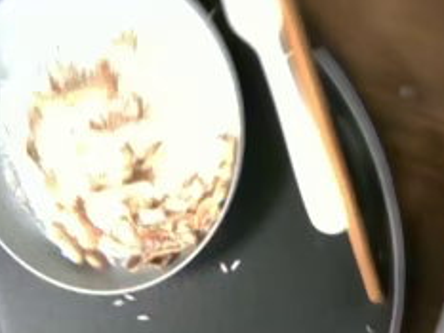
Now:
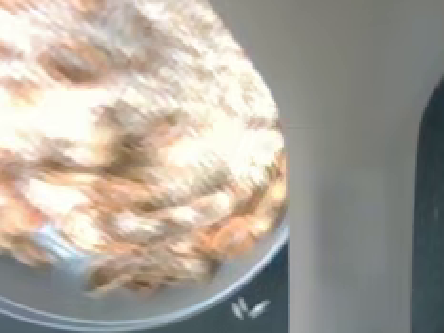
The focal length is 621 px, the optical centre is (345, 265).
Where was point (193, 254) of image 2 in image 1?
[188, 230]
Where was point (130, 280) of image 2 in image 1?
[154, 256]
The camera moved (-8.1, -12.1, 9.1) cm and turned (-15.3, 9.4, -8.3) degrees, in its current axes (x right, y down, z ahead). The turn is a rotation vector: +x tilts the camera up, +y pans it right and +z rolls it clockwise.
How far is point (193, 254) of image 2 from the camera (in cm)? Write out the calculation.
Same point in image 1: (188, 230)
Lens distortion: small
With the camera's turn undone = (188, 230) rotated by (15.3, -9.4, 8.3) degrees = (81, 16)
Parallax in y = 16 - 254 = -238 px
Pixels from centre = 16 - 265 = -249 px
Depth = (focal length × move down - pixels from centre × move ahead) / parallax = (621 × (-12.1) - (-249) × 9.1) / (-238) = (-7514.1 - (-2265.9)) / (-238) = -5248.2 / (-238) = 22.1 cm
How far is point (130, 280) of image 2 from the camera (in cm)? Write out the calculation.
Same point in image 1: (154, 256)
Lens distortion: small
With the camera's turn undone = (154, 256) rotated by (15.3, -9.4, 8.3) degrees = (39, 39)
Parallax in y = 39 - 280 = -241 px
Pixels from centre = 39 - 265 = -226 px
Depth = (focal length × move down - pixels from centre × move ahead) / parallax = (621 × (-12.1) - (-226) × 9.1) / (-241) = (-7514.1 - (-2056.6)) / (-241) = -5457.5 / (-241) = 22.6 cm
